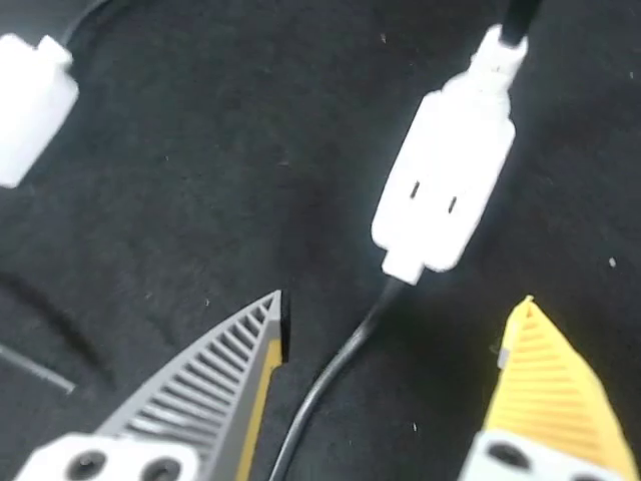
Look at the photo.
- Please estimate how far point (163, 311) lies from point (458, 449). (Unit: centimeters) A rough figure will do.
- 11 centimeters.
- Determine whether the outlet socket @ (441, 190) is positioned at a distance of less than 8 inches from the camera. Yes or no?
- Yes.
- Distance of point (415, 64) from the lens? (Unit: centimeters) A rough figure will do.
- 16 centimeters.
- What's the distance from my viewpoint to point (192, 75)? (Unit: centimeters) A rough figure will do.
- 18 centimeters.
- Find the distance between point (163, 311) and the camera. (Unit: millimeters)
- 168 millimeters.
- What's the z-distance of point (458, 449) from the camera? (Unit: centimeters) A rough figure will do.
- 15 centimeters.
